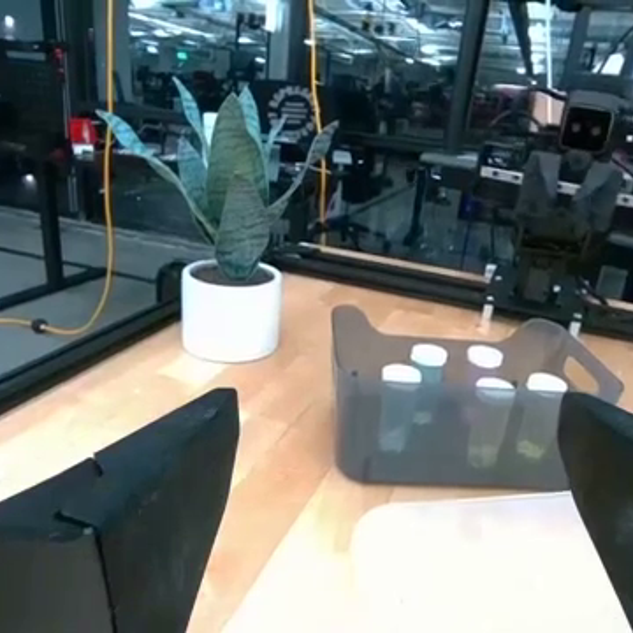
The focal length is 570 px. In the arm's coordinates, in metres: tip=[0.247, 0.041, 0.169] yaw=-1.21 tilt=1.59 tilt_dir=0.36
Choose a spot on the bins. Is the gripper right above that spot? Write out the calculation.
Bins: pixel (398, 414)
Going straight down, the gripper lands: below the image
Gap right in the image ≈ 0.038 m
Gap up in the image ≈ 0.233 m
Image right, in the arm's axes = (cos(yaw), sin(yaw)) = (cos(-1.21), sin(-1.21)) = (0.353, -0.936)
Image up, in the arm's axes = (-sin(yaw), cos(yaw)) = (0.936, 0.353)
Move = gap right × image right + gap up × image up = 0.038 × (0.353, -0.936) + 0.233 × (0.936, 0.353) = (0.232, 0.047) m
Target = tip + move = (0.247, 0.041) + (0.232, 0.047) = (0.479, 0.088) m
Distance to move = √(0.232² + 0.047²) = 0.237 m
Lined up (within 0.02 m)? 0.237 ≥ 0.02, so no
